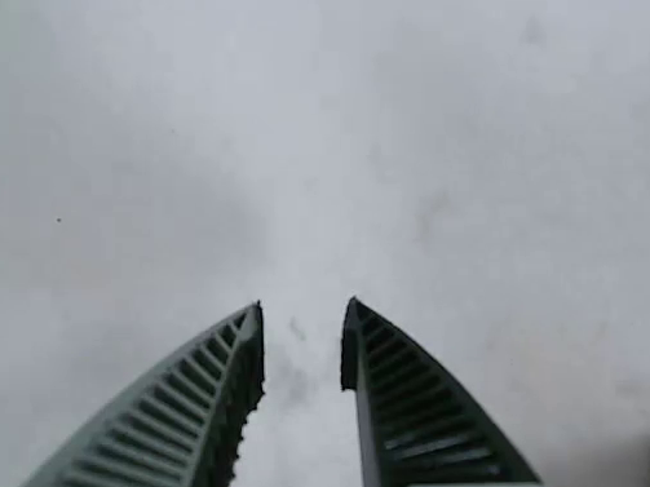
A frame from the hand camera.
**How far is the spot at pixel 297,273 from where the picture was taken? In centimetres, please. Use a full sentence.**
Along the camera's viewing axis, the spot at pixel 297,273 is 17.0 centimeters out.

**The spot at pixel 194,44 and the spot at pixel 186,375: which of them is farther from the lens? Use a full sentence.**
Of the spot at pixel 194,44 and the spot at pixel 186,375, the camera is farther from the spot at pixel 194,44.

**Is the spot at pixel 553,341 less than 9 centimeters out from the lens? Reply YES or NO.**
NO

